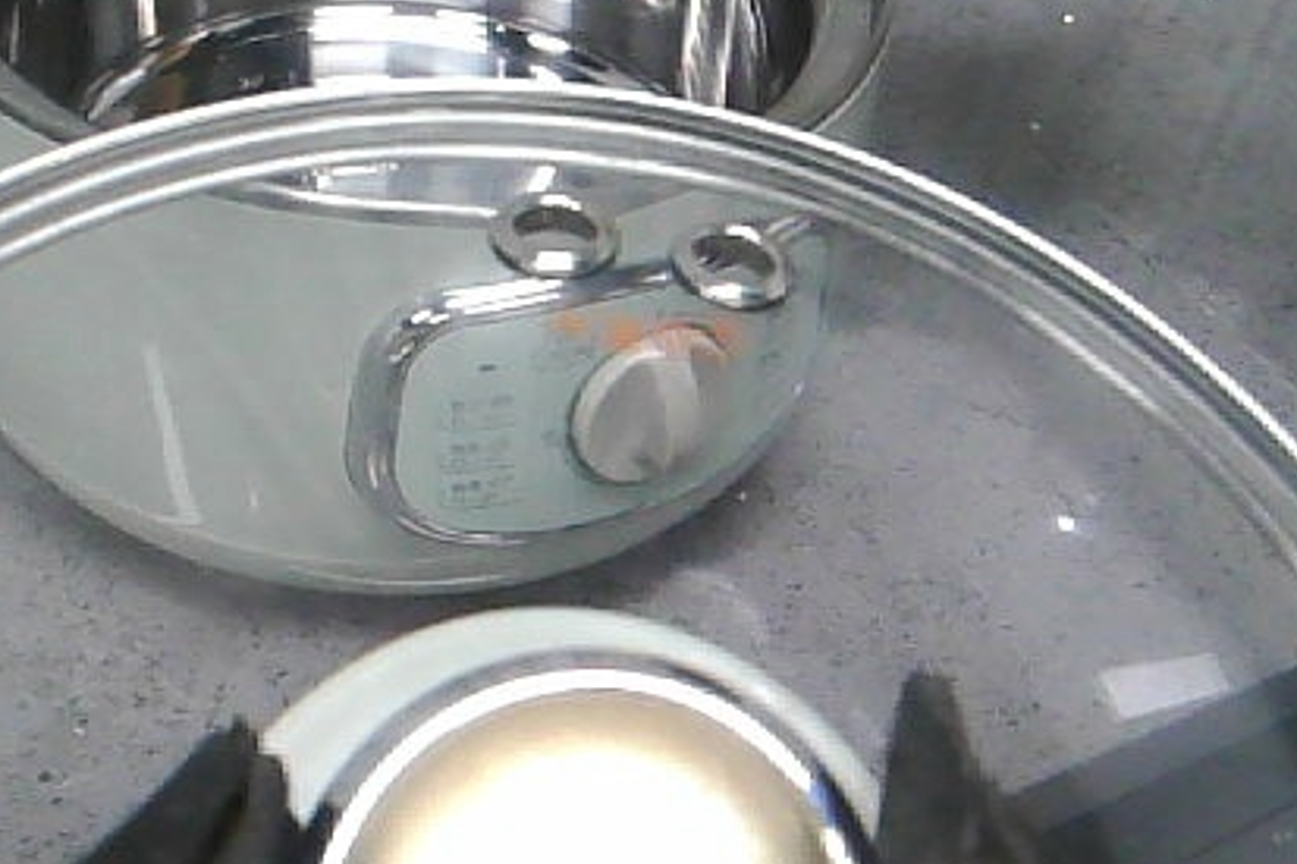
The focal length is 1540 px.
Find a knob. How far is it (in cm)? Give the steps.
Position in the image: (648, 410)
Opposite edges: (582, 457), (723, 352)
Size in pixels = sqrt((723 - 582)**2 + (457 - 352)**2) = 176 px
Actual size ~ 3.9 cm
Distance = focal length * actual size / size in pixels = 1540 * 3.9 / 176 = 34.1 cm
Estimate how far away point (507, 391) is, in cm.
32.5
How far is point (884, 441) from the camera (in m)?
0.465
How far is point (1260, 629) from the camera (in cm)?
43.0
